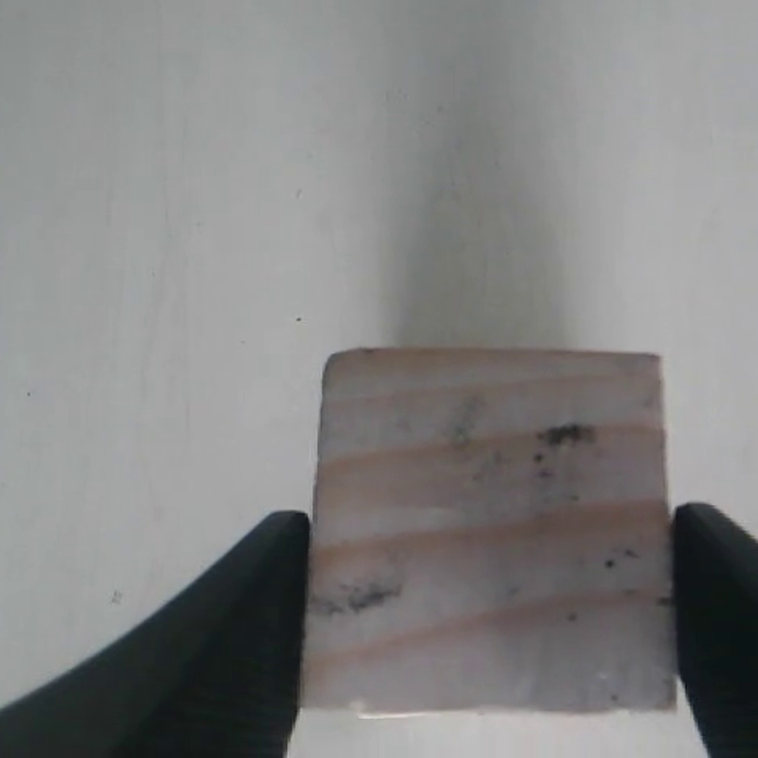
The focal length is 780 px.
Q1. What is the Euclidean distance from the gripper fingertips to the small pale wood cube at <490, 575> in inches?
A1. Estimated at 0.7 inches.

